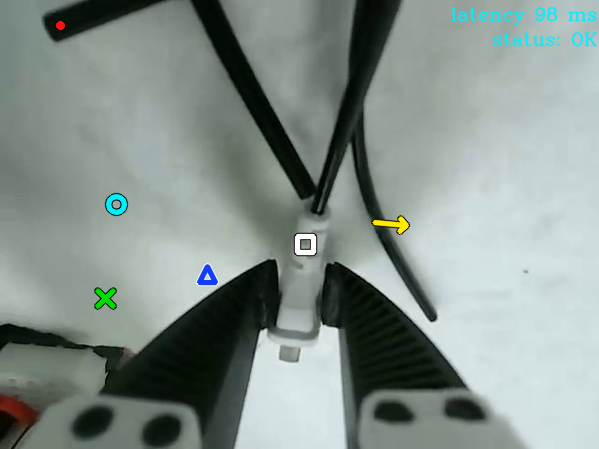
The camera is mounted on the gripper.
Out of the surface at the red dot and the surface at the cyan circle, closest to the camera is the surface at the red dot.
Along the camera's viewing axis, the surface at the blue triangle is 144 mm out.
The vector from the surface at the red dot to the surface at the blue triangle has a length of 82 mm.
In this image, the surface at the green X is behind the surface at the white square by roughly 49 mm.
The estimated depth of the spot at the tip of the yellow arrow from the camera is 115 mm.
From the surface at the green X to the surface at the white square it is 93 mm.
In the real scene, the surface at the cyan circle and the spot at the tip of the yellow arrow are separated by 88 mm, point to point.
